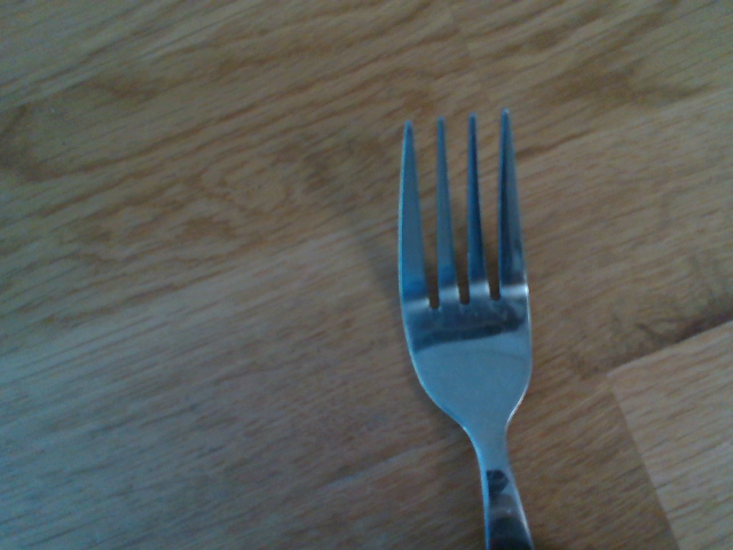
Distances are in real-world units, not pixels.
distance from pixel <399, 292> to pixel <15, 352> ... 81 millimeters.
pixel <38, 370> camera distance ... 145 millimeters.
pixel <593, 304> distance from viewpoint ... 152 millimeters.
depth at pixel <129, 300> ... 148 millimeters.
